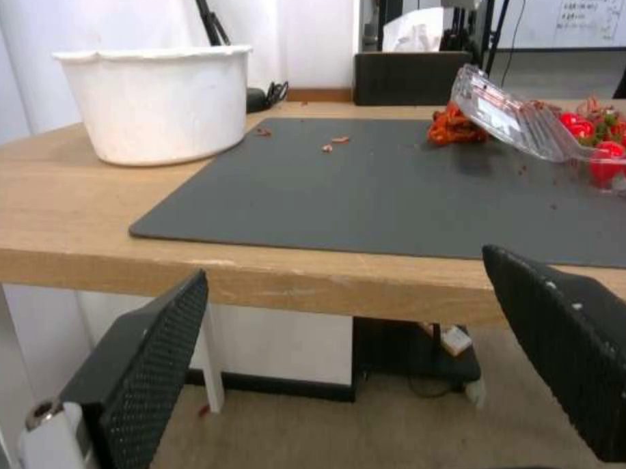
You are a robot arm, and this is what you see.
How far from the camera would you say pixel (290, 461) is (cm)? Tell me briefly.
The camera is 98.1 cm from pixel (290, 461).

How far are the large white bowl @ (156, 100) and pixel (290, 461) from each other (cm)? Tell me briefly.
Looks like 88.1 cm.

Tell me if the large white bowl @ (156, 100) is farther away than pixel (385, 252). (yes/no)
yes

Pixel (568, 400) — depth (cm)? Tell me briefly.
Roughly 7.9 cm.

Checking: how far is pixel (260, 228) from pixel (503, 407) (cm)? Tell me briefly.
approx 115.7 cm

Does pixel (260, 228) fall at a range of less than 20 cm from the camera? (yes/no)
no

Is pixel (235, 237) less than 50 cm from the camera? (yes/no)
yes

